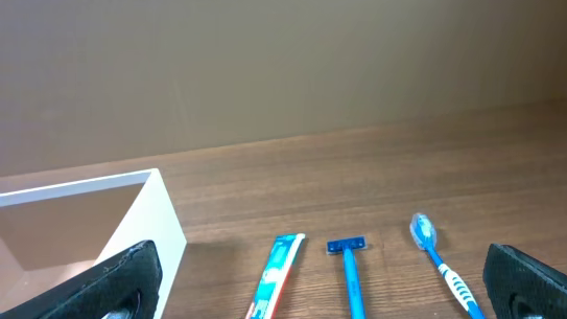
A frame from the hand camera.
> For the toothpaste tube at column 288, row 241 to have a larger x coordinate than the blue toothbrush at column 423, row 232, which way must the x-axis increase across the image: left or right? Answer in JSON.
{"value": "left"}
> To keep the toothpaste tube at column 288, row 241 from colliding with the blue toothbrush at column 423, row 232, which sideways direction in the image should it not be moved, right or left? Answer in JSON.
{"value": "right"}
